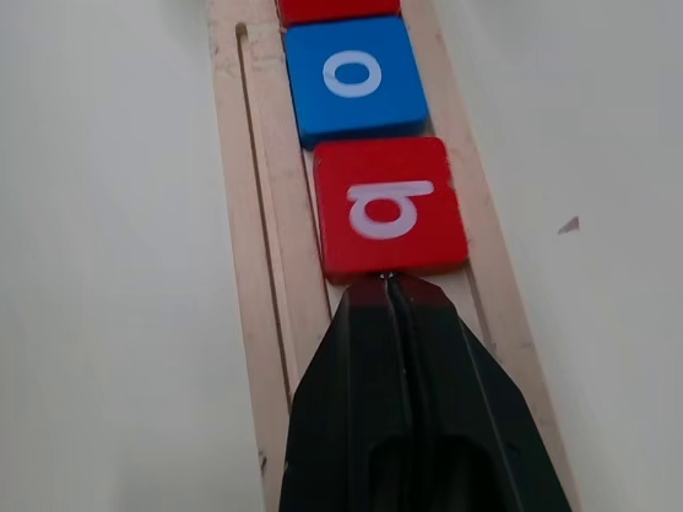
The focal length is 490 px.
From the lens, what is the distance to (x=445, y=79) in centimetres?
11.6

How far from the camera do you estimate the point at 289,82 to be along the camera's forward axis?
111 mm

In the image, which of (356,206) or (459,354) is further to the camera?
(356,206)

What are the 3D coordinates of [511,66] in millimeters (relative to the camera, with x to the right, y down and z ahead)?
(45, -50, 125)

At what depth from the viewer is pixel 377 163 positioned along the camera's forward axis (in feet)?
0.334

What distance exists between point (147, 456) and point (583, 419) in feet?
0.295

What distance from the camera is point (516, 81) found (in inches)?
4.88

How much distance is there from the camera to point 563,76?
4.95 inches

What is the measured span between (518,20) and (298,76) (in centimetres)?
6.6

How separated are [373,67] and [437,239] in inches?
1.70

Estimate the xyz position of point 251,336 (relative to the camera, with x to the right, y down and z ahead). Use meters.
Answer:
(-0.018, 0.016, 0.098)

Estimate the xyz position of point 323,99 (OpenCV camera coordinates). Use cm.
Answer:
(-0.4, -3.5, 10.7)

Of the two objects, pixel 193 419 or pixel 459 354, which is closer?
pixel 459 354

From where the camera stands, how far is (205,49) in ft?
0.393

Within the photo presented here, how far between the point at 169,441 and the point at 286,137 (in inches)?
2.71

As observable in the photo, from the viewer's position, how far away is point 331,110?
0.106 meters

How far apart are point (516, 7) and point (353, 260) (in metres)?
0.090

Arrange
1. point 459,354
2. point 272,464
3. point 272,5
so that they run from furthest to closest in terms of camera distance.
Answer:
point 272,5, point 272,464, point 459,354

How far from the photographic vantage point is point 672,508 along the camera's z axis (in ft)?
0.326

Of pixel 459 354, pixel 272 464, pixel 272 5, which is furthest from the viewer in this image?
pixel 272 5

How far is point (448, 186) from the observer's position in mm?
102

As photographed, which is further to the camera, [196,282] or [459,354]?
[196,282]
